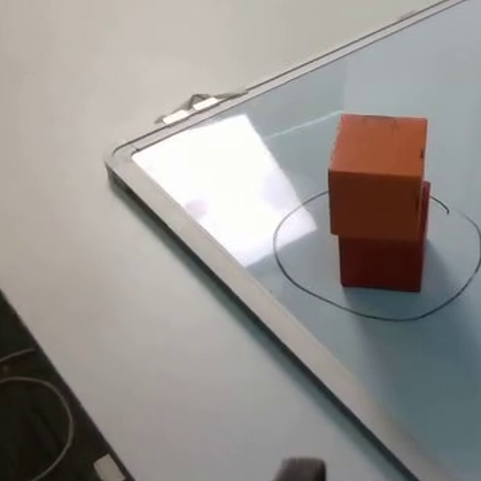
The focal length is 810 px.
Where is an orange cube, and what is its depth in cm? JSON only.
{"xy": [379, 152], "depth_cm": 44.2}
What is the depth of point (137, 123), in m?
0.637
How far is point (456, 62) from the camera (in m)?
0.682
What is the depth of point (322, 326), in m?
0.494
